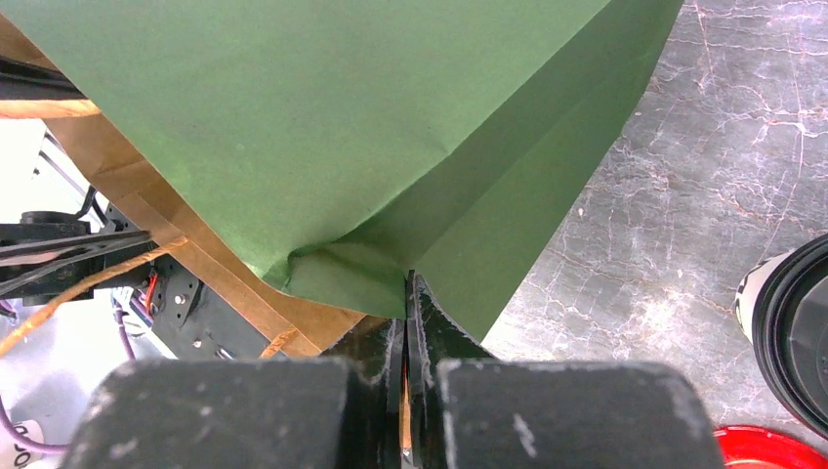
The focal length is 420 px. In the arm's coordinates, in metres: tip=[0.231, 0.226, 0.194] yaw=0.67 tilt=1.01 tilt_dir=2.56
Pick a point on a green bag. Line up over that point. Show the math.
Green bag: pixel (378, 136)
Going straight down, the gripper lands at: (407, 283)
Gap right in the image ≈ 0.011 m, ignoring height (the point only appears left of the landing spot because of the viewpoint)
Gap up in the image ≈ 0.041 m
Image right, in the arm's axes = (cos(yaw), sin(yaw)) = (cos(0.67), sin(0.67)) = (0.784, 0.621)
Image up, in the arm's axes = (-sin(yaw), cos(yaw)) = (-0.621, 0.784)
Move = gap right · image right + gap up · image up = 0.011 · (0.784, 0.621) + 0.041 · (-0.621, 0.784) = (-0.017, 0.039) m
New position = tip + move = (0.231, 0.226) + (-0.017, 0.039) = (0.214, 0.265) m
Distance to move = √((-0.017)² + 0.039²) = 0.043 m
Already lined up (within 0.02 m)? 0.043 ≥ 0.02, so no
